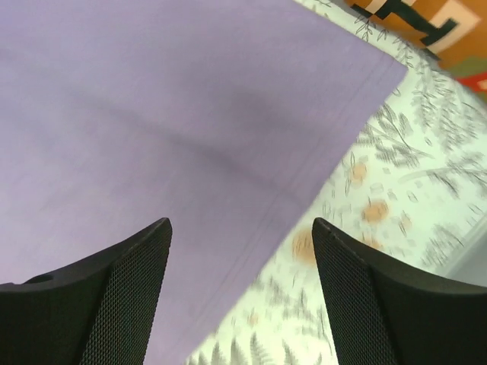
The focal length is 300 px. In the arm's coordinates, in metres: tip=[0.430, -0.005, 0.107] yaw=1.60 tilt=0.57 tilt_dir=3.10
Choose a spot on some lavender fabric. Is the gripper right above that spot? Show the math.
Lavender fabric: at (205, 114)
Spot straight below the gripper: (237, 177)
Gap right in the picture ≈ -0.023 m
Gap up in the picture ≈ 0.048 m
Picture right, in the arm's axes = (cos(yaw), sin(yaw)) = (cos(1.60), sin(1.60)) = (-0.029, 1.000)
Picture up, in the arm's axes = (-sin(yaw), cos(yaw)) = (-1.000, -0.029)
Move = gap right · picture right + gap up · picture up = -0.023 · (-0.029, 1.000) + 0.048 · (-1.000, -0.029) = (-0.047, -0.024) m
New position = tip + move = (0.430, -0.005) + (-0.047, -0.024) = (0.383, -0.029) m
Length of the move = √((-0.047)² + (-0.024)²) = 0.053 m
Lined up (within 0.02 m)? 0.053 ≥ 0.02, so no
